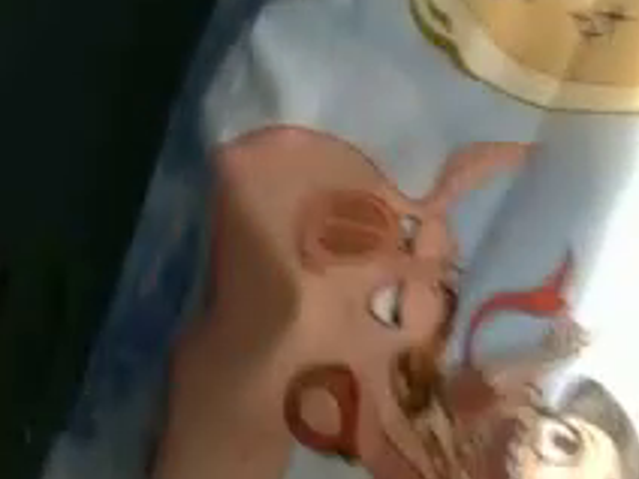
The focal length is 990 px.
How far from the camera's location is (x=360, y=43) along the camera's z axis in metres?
0.111

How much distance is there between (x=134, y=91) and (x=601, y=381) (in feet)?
0.567

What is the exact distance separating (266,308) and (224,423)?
13mm

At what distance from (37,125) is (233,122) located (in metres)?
0.138

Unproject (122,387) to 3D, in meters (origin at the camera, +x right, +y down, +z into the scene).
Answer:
(-0.023, 0.017, 0.115)

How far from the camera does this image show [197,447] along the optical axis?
0.102 metres

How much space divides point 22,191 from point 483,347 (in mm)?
167

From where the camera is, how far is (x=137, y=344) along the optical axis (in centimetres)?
11.6

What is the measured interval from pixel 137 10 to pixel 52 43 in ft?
0.071

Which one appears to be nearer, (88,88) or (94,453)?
(94,453)

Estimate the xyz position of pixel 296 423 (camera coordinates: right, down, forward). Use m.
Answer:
(-0.002, 0.018, 0.098)

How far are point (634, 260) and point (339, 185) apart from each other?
0.032m

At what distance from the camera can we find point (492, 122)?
102 millimetres

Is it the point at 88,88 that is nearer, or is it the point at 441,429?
the point at 441,429

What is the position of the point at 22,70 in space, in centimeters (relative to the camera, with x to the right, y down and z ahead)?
(-7.1, -4.0, 24.3)

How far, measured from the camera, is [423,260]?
0.099m

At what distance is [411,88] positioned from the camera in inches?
4.21

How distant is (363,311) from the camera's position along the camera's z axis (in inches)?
3.88

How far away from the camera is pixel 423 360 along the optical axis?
0.310 ft

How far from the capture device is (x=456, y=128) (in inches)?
4.07
